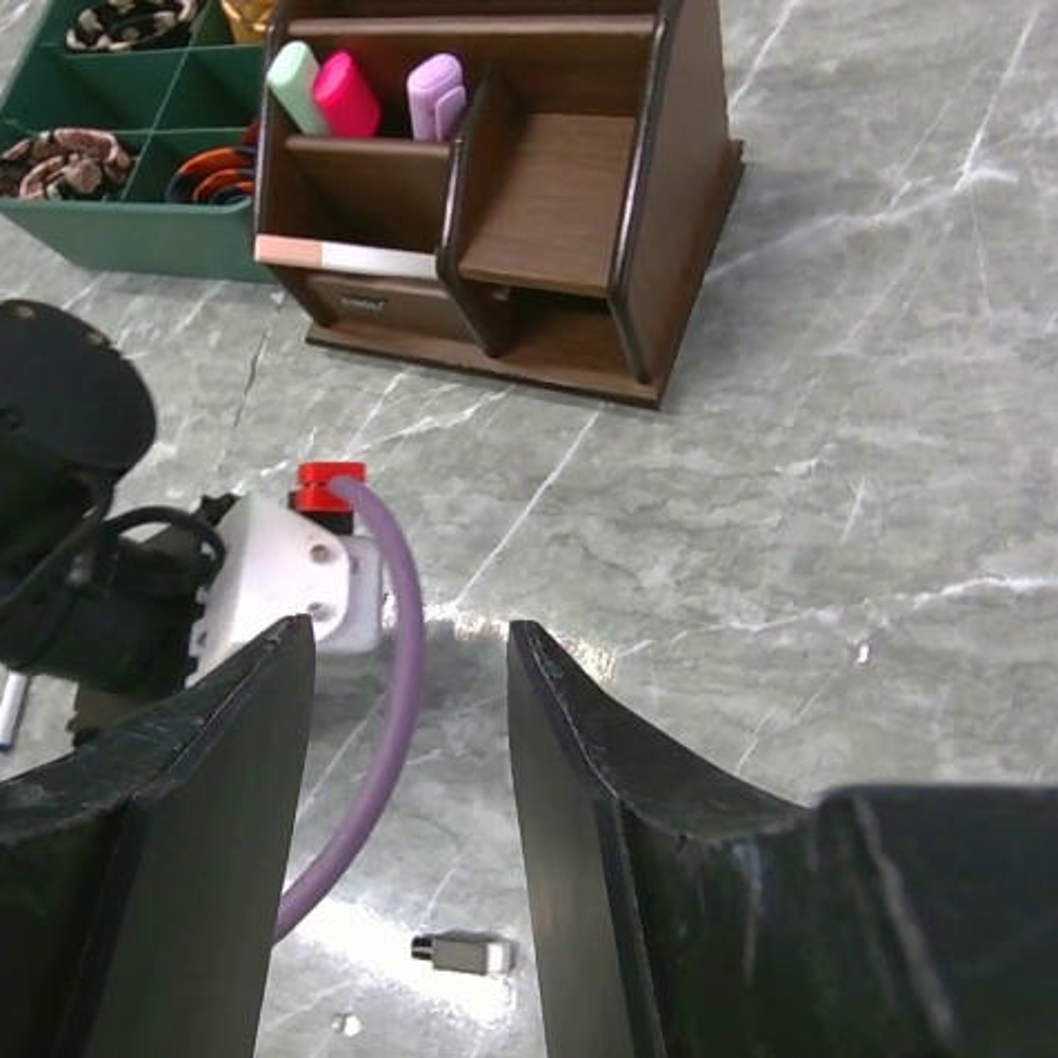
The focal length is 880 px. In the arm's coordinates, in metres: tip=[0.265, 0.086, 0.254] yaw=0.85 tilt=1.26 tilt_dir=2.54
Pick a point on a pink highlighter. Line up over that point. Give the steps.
Pink highlighter: pixel (343, 98)
Where the gripper would land: (644, 769)
Offset right in the image ≈ -0.089 m
Offset up in the image ≈ 0.279 m
Image right, in the arm's axes = (cos(yaw), sin(yaw)) = (cos(0.85), sin(0.85)) = (0.660, 0.751)
Image up, in the arm's axes = (-sin(yaw), cos(yaw)) = (-0.751, 0.660)
Move = offset right * image right + offset up * image up = -0.089 * (0.660, 0.751) + 0.279 * (-0.751, 0.660) = (-0.268, 0.117) m
Goal = tip + move = (0.265, 0.086) + (-0.268, 0.117) = (-0.003, 0.203) m
Length of the move = sqrt((-0.268)^2 + 0.117^2) = 0.292 m
Lined up to begin with (within 0.02 m)? 0.292 >= 0.02, so no
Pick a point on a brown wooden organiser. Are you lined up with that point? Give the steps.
Brown wooden organiser: pixel (570, 210)
Where the gripper would land: (644, 769)
Offset right in the image ≈ 0.002 m
Offset up in the image ≈ 0.215 m
Image right, in the arm's axes = (cos(yaw), sin(yaw)) = (cos(0.85), sin(0.85)) = (0.660, 0.751)
Image up, in the arm's axes = (-sin(yaw), cos(yaw)) = (-0.751, 0.660)
Move = offset right * image right + offset up * image up = 0.002 * (0.660, 0.751) + 0.215 * (-0.751, 0.660) = (-0.160, 0.143) m
Goal = tip + move = (0.265, 0.086) + (-0.160, 0.143) = (0.105, 0.229) m
Length of the move = sqrt((-0.160)^2 + 0.143^2) = 0.215 m
Lined up (within 0.02 m)? 0.215 >= 0.02, so no
